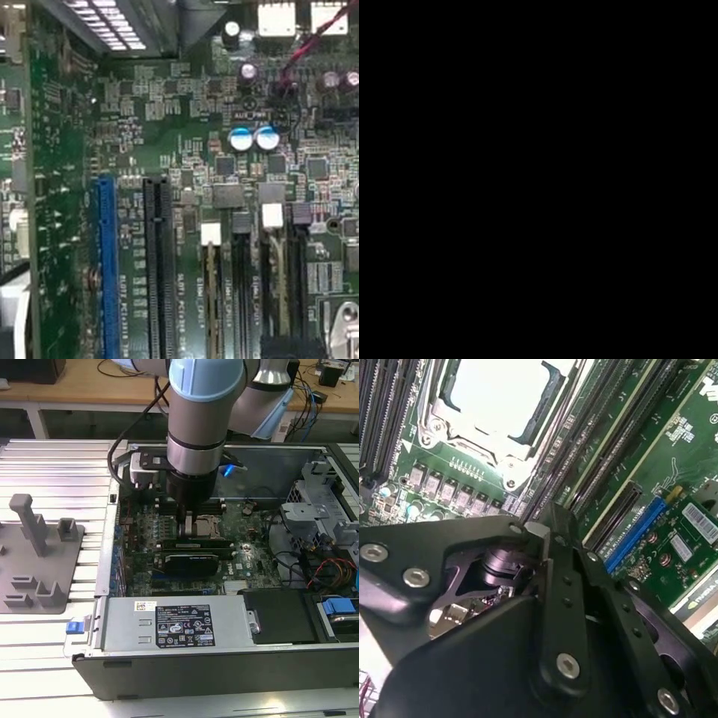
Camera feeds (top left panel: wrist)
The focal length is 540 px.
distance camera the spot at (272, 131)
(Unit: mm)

184 mm.

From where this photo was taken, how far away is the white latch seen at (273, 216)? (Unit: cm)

17.7 cm.

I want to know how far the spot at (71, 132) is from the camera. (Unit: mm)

157 mm.

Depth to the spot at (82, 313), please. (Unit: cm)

16.4 cm.

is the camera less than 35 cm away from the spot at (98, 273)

Yes.

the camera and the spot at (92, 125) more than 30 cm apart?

No.

